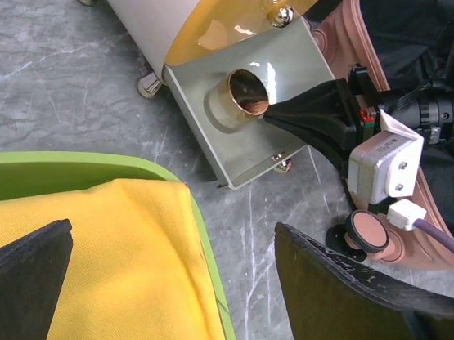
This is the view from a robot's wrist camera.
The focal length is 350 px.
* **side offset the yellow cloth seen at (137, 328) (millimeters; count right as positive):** -27
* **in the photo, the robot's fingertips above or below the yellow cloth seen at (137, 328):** above
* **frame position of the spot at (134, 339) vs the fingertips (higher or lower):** lower
